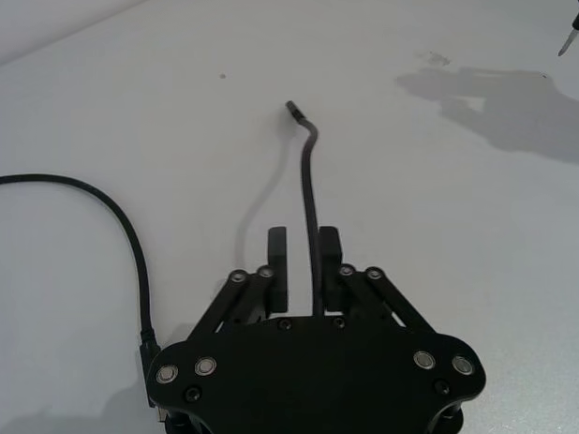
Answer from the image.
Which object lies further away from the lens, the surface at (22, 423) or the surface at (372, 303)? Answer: As for the surface at (22, 423) and the surface at (372, 303), the farther away is the surface at (22, 423).
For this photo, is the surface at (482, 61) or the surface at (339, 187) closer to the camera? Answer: Depth-wise, of the surface at (482, 61) and the surface at (339, 187), the nearer is the surface at (339, 187).
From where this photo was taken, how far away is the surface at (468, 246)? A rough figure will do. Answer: The z-distance from the camera to the surface at (468, 246) is 0.21 m.
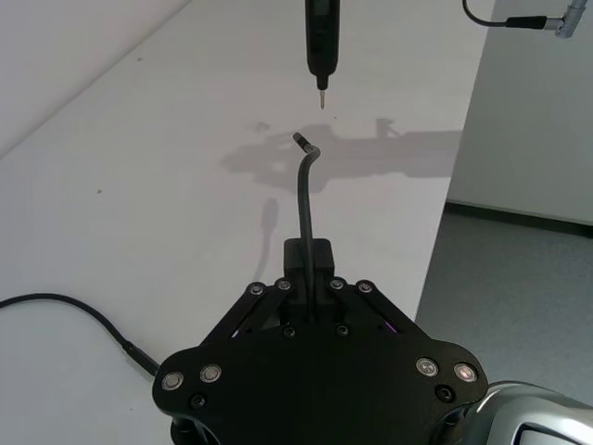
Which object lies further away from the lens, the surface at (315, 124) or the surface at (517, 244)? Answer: As for the surface at (315, 124) and the surface at (517, 244), the farther away is the surface at (517, 244).
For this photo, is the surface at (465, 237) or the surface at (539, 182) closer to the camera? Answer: Depth-wise, of the surface at (465, 237) and the surface at (539, 182), the nearer is the surface at (539, 182).
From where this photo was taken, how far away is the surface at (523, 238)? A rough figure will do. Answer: The z-distance from the camera to the surface at (523, 238) is 1.20 m.
